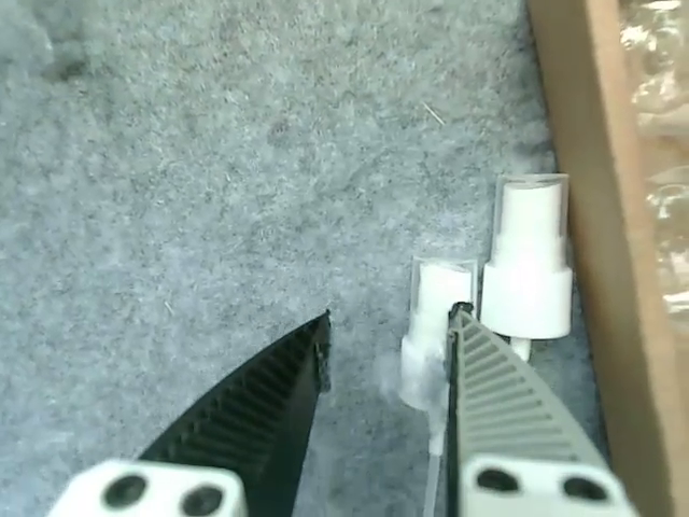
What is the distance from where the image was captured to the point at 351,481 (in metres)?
0.16

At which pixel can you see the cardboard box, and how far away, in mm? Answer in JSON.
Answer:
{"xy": [572, 162], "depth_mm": 118}

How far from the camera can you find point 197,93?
0.450 ft

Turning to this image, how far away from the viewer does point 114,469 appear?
0.08 meters

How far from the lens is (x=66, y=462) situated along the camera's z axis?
0.17 metres

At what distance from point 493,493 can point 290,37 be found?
117mm

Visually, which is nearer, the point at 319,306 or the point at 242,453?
the point at 242,453

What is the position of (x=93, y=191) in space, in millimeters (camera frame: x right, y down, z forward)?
(-75, -20, 146)

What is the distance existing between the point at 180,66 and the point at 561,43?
0.321ft

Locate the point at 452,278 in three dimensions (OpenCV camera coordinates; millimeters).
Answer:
(30, 6, 134)

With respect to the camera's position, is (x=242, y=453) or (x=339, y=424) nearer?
(x=242, y=453)

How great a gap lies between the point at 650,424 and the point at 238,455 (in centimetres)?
9.1

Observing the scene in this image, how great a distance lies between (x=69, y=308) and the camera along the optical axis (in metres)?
0.15

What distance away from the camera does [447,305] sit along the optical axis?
13.5cm

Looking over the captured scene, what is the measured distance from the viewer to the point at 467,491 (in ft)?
0.23

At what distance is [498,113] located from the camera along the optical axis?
0.13 meters

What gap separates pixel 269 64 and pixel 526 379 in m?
0.10
